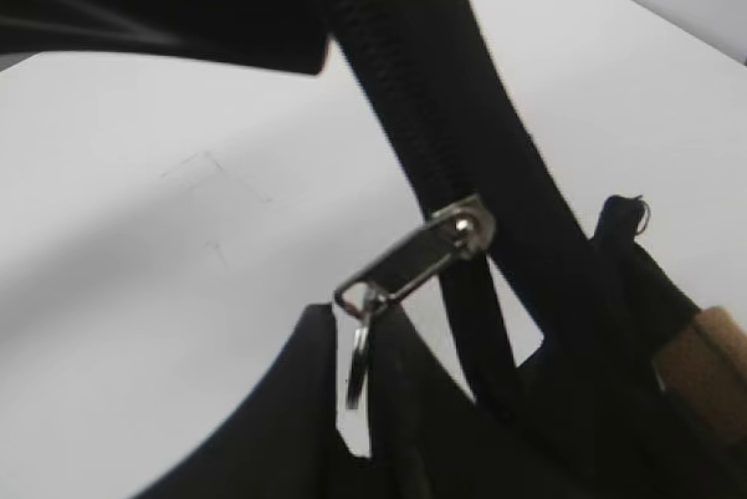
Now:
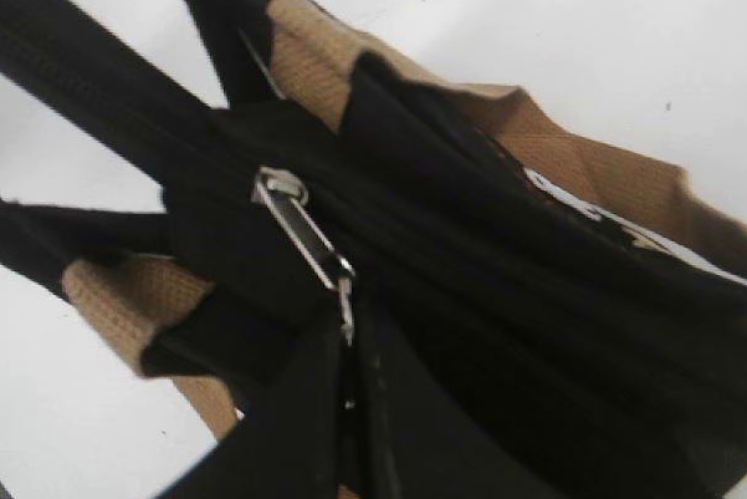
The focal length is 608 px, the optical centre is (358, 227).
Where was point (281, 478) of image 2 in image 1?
on the gripper
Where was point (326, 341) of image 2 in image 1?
on the gripper
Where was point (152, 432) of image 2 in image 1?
out of view
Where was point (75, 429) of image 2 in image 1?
out of view
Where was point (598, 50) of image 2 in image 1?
out of view
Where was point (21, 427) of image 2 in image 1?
out of view
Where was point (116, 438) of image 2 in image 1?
out of view
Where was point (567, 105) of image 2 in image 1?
out of view
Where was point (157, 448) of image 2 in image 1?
out of view
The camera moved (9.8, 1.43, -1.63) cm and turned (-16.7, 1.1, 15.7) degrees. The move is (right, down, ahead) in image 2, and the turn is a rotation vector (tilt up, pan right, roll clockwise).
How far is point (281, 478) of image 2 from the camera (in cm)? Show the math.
Match in image 1: it moves with the camera, so can't triangulate
Depth ≈ 6.6 cm
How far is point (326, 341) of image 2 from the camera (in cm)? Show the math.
Match in image 1: it moves with the camera, so can't triangulate
Depth ≈ 10.0 cm
